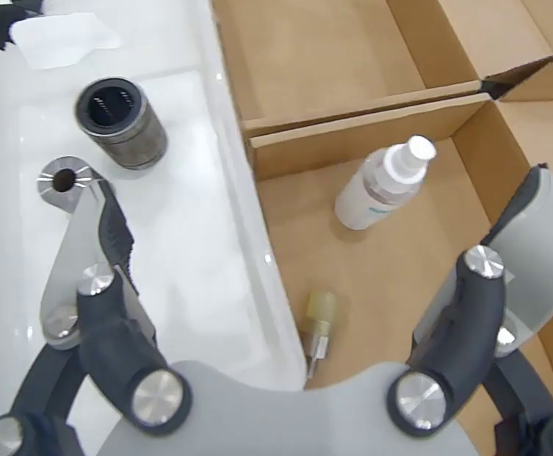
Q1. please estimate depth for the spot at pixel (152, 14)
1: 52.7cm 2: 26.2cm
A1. 2

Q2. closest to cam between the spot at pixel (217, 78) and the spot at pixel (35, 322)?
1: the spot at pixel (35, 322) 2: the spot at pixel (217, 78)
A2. 2

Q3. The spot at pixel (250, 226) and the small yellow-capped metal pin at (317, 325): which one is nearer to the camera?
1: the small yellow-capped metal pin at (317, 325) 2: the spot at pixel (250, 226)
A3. 2

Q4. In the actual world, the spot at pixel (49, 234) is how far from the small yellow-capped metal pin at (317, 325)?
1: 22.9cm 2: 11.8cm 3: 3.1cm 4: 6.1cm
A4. 1

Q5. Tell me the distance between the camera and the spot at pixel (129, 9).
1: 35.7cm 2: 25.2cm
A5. 2

